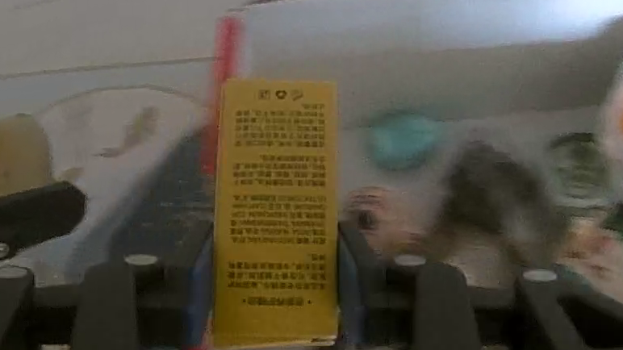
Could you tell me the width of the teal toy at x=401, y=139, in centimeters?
4.5 cm
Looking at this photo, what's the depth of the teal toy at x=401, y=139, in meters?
0.347 m
